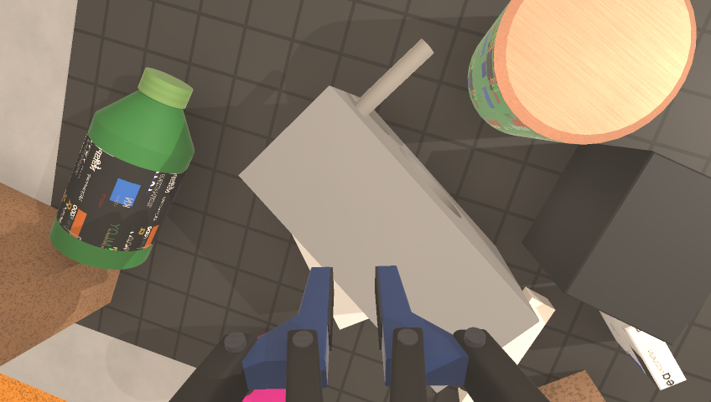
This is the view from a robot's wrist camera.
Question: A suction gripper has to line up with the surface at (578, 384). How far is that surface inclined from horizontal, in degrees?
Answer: 90

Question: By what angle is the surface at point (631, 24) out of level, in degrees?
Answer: 0

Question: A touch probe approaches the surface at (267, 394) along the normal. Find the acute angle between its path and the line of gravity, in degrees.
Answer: 89

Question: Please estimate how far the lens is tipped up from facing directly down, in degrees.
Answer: 14

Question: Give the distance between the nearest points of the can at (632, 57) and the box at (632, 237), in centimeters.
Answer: 1.6

